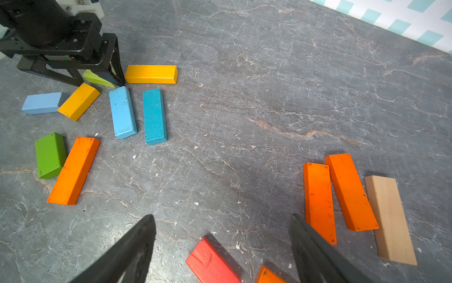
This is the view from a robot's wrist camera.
Question: How far is it, along the gripper's heading, from the fingertips to the long orange block at (65, 193)?
(a) 27.1 centimetres
(b) 19.1 centimetres
(c) 9.4 centimetres
(d) 13.4 centimetres
Answer: c

Question: Next target the red block at (212, 270): what gripper-frame move gets the fingertips there?
(a) left: 1.1 centimetres, up: 11.6 centimetres and forward: 3.4 centimetres
(b) left: 1.1 centimetres, down: 11.6 centimetres and forward: 3.4 centimetres
Answer: b

Question: How far are the tips of the gripper jaws from the brighter blue block at (124, 126)?
(a) 22.9 centimetres
(b) 42.8 centimetres
Answer: a

